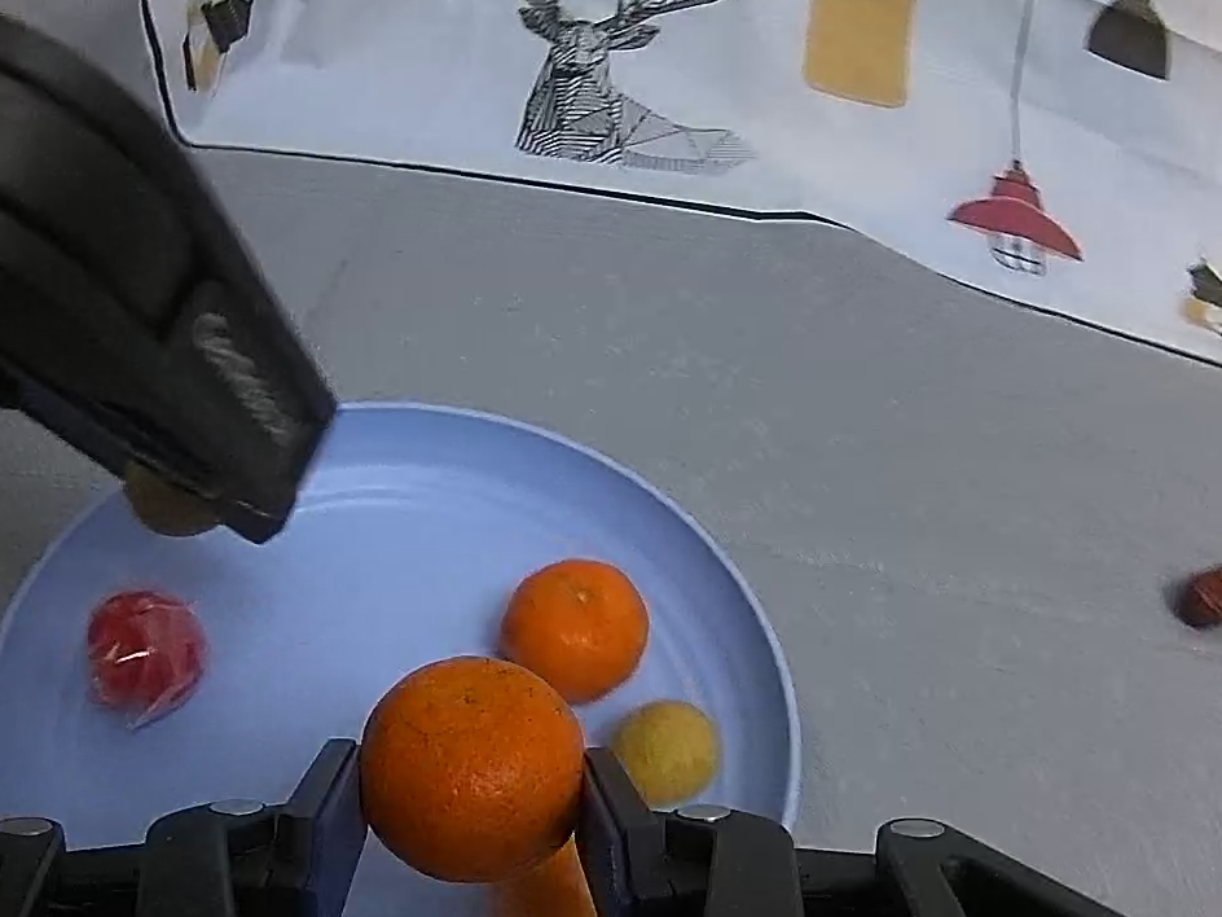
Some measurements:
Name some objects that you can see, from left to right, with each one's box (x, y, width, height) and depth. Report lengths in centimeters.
red wrapped candy: [87, 589, 120, 136]; 22.8 cm
yellow-green round fruit: [608, 699, 113, 108]; 22.4 cm

